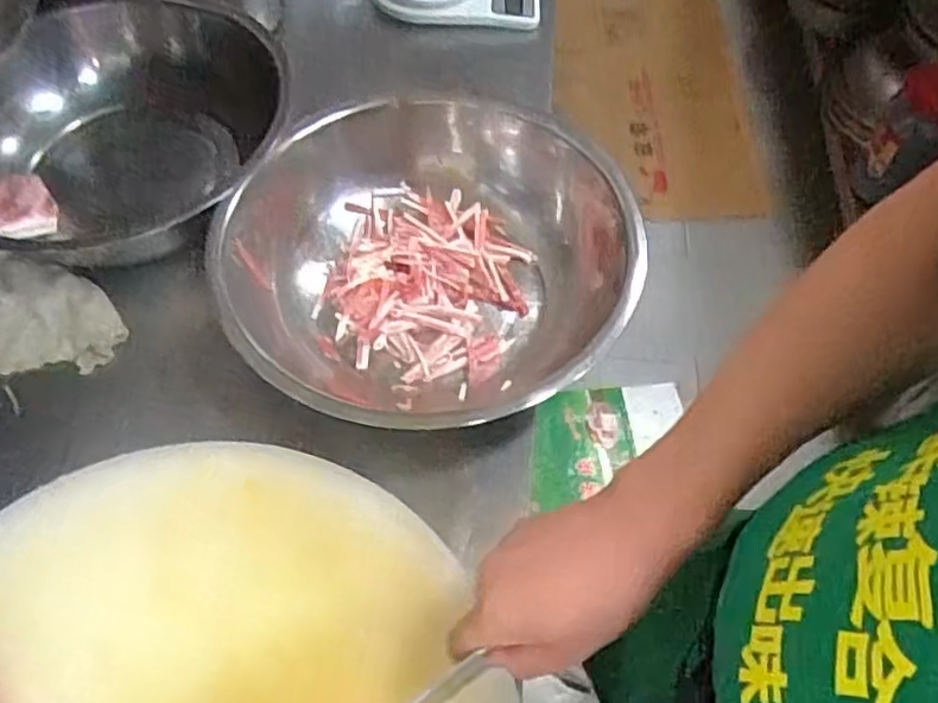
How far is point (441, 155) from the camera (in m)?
0.680
